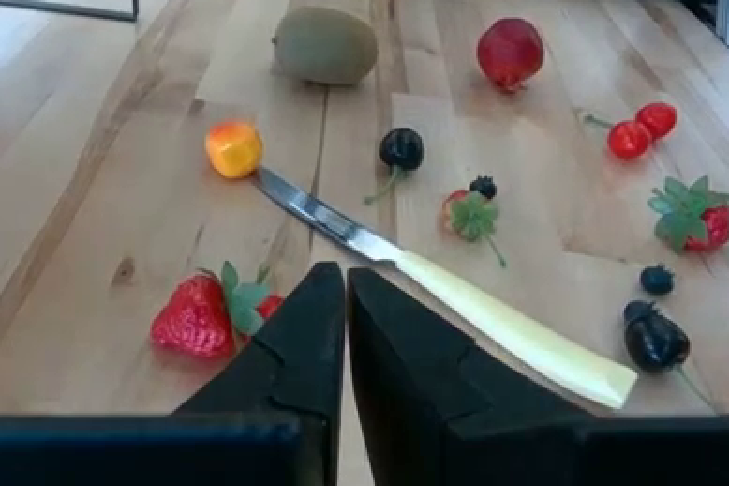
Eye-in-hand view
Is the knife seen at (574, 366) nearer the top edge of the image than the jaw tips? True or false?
False.
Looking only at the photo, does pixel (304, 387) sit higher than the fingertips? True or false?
False.
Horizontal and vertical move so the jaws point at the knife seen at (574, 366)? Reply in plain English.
10.5 cm right and 9.8 cm down to line up with the knife.
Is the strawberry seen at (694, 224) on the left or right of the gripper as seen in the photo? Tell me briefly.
Hmm, right.
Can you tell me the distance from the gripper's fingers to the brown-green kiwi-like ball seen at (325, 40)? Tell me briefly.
I estimate 31.6 cm.
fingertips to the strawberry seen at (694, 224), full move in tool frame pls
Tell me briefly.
You'd move 20.1 cm right, 7.2 cm down and 19.4 cm forward.
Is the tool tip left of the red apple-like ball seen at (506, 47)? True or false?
true
